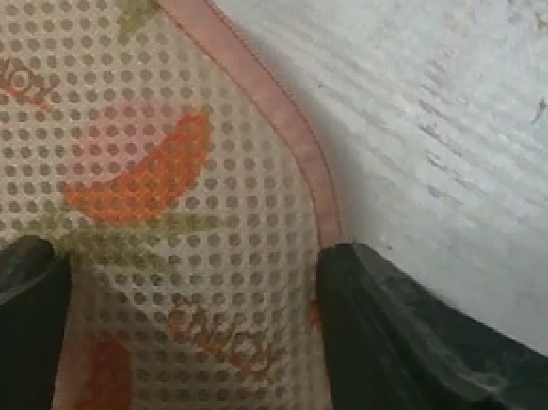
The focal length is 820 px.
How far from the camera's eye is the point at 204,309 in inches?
5.32

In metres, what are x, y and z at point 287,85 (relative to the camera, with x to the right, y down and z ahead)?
(0.003, -0.027, 0.185)

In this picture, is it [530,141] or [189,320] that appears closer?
[189,320]

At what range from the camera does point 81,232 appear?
13.4 centimetres

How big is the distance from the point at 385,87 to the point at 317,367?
0.066m

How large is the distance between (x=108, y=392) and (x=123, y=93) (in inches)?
1.97

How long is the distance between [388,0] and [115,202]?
0.268ft

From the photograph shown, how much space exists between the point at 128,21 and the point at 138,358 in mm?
56

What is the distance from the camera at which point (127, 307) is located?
13.5cm

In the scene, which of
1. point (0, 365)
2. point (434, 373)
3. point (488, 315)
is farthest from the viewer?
point (488, 315)

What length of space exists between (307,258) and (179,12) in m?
0.046

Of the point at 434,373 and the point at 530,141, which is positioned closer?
the point at 434,373

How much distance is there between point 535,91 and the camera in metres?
0.169

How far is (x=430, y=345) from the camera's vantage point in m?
0.096

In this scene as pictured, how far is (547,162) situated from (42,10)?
0.335 ft

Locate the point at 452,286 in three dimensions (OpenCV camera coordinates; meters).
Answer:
(0.036, 0.016, 0.171)

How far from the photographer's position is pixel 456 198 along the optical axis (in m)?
0.172

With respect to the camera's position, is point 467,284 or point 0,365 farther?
point 467,284

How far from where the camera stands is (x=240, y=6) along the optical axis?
0.189 metres

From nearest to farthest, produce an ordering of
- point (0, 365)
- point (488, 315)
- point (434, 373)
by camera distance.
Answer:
1. point (434, 373)
2. point (0, 365)
3. point (488, 315)

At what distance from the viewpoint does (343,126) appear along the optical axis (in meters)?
0.180

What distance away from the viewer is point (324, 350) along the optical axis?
0.149m

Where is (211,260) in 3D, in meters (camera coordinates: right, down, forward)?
(-0.010, 0.009, 0.134)
